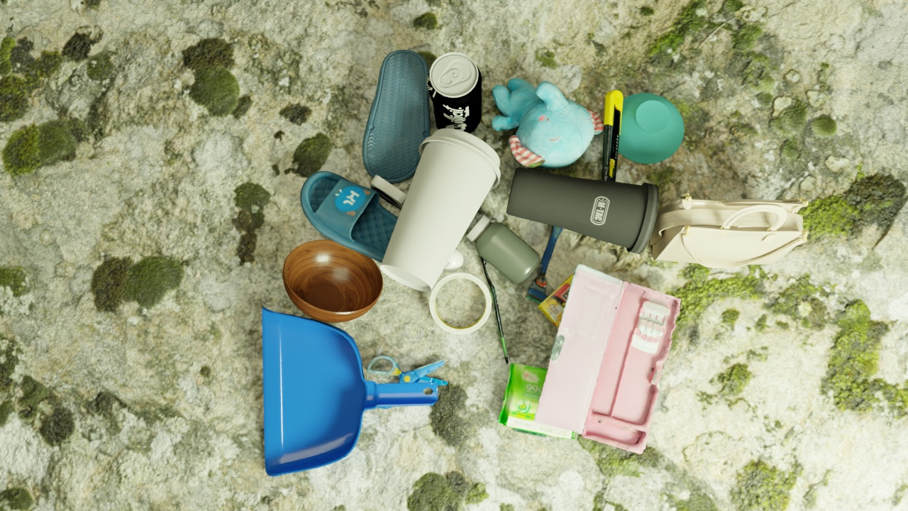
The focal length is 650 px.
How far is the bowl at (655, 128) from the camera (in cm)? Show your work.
Edge pixels: (651, 93), (651, 164)
Actual size across the line of sight ≈ 11.1 cm
Apparent size = 164 - 93 = 71 px
Distance = focal length · actual size / apparent size = 650 · 11.1 / 71 = 101.6 cm
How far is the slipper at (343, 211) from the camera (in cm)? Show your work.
Edge pixels: (301, 191), (392, 233)
Actual size across the line of sight ≈ 15.4 cm
Apparent size = √((392 - 301)² + (233 - 191)²) = 100 px
Distance = focal length · actual size / apparent size = 650 · 15.4 / 100 = 100.1 cm
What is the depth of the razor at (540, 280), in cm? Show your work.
Edge pixels: (555, 226), (536, 303)
Actual size across the line of sight ≈ 12.2 cm
Apparent size = √((555 - 536)² + (303 - 226)²) = 79 px
Distance = focal length · actual size / apparent size = 650 · 12.2 / 79 = 100.4 cm
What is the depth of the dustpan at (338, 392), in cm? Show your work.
Edge pixels: (262, 384), (446, 384)
Actual size across the line of sight ≈ 26.7 cm
Apparent size = 446 - 262 = 184 px
Distance = focal length · actual size / apparent size = 650 · 26.7 / 184 = 94.3 cm
